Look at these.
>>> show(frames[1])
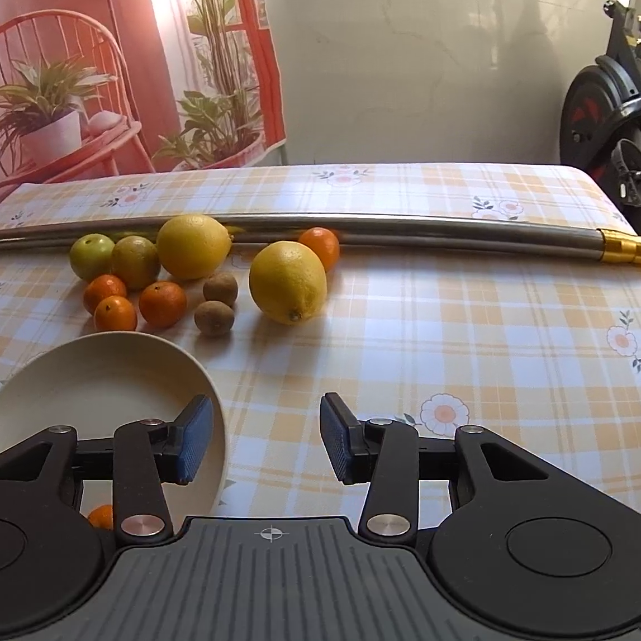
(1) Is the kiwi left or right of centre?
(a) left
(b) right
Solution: (a)
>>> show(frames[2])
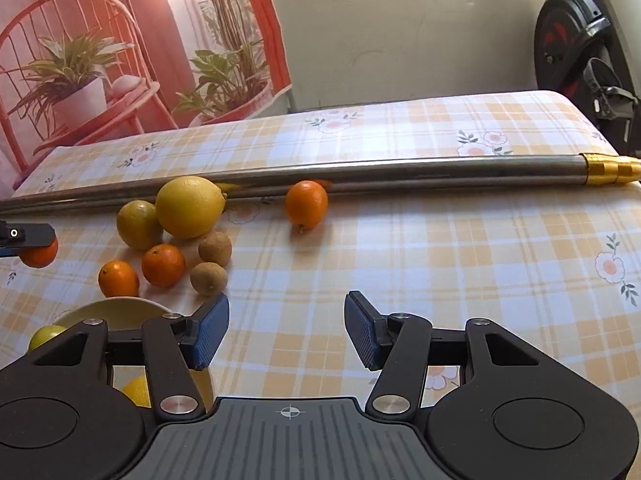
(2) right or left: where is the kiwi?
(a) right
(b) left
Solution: (b)
